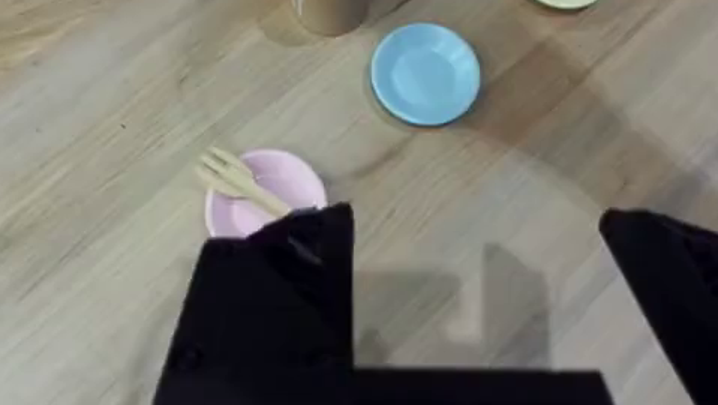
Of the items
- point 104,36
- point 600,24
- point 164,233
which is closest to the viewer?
point 164,233

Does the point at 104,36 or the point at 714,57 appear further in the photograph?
the point at 714,57

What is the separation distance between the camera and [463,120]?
39.5 cm

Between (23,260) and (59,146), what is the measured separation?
78 millimetres

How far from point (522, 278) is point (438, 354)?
3.04 inches

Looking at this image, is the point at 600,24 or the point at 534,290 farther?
the point at 600,24

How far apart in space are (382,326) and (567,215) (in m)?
0.151

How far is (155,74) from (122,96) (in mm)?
28

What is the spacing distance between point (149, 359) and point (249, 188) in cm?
12.3

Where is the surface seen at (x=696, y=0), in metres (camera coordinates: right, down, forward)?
(0.270, -0.162, 0.433)

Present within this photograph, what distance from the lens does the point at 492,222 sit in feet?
1.245

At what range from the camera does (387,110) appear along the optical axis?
1.285ft

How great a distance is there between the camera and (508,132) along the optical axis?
15.56 inches

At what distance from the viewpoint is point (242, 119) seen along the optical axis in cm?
38.2

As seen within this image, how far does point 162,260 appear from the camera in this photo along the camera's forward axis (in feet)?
1.169

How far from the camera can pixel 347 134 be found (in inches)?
15.17

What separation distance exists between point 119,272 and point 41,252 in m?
0.052

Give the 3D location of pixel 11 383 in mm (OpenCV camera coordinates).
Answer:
(-211, 109, 333)

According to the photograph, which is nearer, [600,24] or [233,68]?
[233,68]

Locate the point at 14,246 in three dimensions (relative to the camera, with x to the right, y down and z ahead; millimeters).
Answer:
(-222, 28, 351)

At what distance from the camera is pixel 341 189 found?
14.80 inches

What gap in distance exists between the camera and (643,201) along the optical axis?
0.391 m

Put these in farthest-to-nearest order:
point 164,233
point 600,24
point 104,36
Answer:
point 600,24
point 104,36
point 164,233
